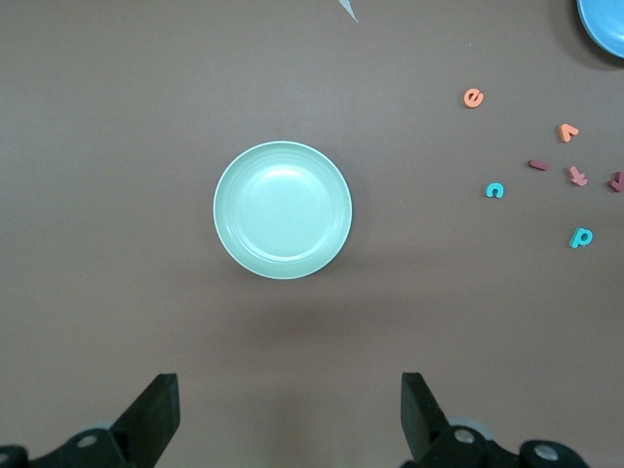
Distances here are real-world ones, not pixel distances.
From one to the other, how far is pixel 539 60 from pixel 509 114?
3.19 inches

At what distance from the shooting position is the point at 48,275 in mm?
579

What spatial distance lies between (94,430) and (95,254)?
540mm

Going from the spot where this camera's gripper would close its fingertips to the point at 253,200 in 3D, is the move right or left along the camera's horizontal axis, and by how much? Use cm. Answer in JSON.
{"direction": "left", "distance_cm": 8.0}

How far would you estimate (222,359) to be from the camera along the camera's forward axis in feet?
1.971

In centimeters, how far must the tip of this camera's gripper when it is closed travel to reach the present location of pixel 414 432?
5.6

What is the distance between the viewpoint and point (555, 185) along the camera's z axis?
55.3 centimetres

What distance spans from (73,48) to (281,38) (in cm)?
29.1

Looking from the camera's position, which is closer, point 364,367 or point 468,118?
point 468,118

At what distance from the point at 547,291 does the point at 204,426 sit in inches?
23.26

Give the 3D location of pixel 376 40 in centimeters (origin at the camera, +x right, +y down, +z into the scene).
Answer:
(8.6, -27.4, 52.1)

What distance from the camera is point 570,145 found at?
54.3 centimetres

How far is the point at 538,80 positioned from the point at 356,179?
291mm

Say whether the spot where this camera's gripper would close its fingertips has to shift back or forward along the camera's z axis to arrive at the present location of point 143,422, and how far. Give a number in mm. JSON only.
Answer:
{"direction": "back", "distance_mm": 45}

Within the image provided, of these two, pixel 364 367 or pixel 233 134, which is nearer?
pixel 233 134

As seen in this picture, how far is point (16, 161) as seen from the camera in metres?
0.550

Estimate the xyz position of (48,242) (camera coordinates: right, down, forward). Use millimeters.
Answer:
(-406, 6, 570)

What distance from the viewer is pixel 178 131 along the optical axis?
0.542 meters

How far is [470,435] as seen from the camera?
10.2cm

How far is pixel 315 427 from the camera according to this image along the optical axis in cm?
62.0

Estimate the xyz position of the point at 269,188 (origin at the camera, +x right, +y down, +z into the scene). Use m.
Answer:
(-0.066, -0.072, 0.549)

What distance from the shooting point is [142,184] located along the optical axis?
55.5 centimetres

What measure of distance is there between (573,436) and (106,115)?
2.917 ft

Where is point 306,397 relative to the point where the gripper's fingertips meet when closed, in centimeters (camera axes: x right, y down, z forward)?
(-0.3, 19.6, 44.7)

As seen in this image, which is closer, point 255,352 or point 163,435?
point 163,435
